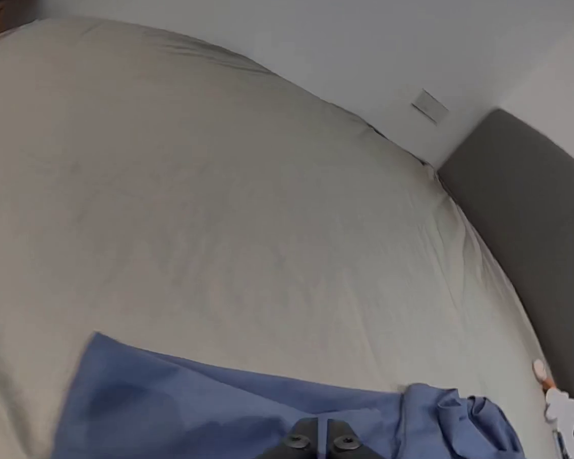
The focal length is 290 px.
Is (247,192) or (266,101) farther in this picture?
(266,101)

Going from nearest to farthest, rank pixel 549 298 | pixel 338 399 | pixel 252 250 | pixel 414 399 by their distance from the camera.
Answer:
pixel 338 399
pixel 414 399
pixel 252 250
pixel 549 298

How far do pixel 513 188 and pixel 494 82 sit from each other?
24.71 inches

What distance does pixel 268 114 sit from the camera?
68.8cm

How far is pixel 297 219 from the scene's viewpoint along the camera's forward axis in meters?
0.40

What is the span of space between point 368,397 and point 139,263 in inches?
9.51

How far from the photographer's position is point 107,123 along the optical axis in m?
0.37

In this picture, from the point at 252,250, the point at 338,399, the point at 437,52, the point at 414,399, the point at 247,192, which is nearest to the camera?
the point at 338,399

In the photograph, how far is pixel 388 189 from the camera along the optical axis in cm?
71.4

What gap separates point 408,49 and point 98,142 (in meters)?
1.24

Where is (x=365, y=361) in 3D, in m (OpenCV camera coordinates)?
(0.080, 0.136, 0.270)

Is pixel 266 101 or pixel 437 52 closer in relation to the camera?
pixel 266 101

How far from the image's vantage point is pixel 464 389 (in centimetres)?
30.6

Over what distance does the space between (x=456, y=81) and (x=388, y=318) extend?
130.9 cm

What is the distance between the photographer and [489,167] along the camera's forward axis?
1.03 m

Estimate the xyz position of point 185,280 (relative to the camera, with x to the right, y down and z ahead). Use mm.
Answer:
(-90, 42, 246)

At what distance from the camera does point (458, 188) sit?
117.5 centimetres

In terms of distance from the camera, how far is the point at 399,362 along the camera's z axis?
29.1 cm

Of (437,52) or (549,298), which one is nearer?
(549,298)

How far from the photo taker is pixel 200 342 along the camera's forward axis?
20.9 centimetres

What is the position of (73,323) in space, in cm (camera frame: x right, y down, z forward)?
(-15.9, 5.7, 16.9)

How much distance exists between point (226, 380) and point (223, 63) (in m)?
1.01

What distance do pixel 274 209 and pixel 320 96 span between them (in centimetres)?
102.3
